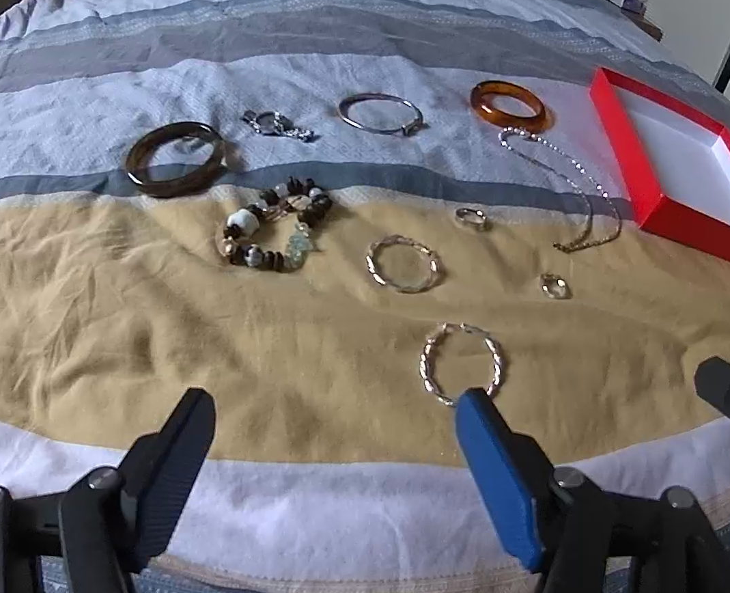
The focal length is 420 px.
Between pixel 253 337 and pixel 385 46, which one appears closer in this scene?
pixel 253 337

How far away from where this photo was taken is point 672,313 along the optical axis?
23.0cm

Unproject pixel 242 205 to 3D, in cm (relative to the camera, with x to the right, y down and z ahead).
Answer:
(-7.5, -5.6, 24.5)

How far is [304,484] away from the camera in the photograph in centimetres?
15.8

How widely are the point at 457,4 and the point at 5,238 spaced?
2.186 ft

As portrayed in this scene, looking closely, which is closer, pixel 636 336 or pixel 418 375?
pixel 418 375

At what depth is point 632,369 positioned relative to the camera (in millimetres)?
206

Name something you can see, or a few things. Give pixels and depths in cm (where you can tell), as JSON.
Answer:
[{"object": "twisted hoop", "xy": [461, 363]}, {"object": "amber bangle", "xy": [509, 104]}, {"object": "bed", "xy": [70, 315], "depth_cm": 18.8}, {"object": "chain", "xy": [576, 185]}, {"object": "red box", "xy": [692, 171]}]

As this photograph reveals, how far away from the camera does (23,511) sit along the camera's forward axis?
5.6cm

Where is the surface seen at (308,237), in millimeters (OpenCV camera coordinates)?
(-31, -33, 231)

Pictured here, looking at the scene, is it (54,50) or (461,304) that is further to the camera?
(54,50)

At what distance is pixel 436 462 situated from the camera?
17.1 centimetres

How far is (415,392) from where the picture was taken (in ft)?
0.614

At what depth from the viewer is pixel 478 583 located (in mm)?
138

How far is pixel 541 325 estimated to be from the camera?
21.0 cm

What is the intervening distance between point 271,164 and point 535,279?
0.185 metres

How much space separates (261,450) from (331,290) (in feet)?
0.285

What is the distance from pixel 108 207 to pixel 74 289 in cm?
6.9
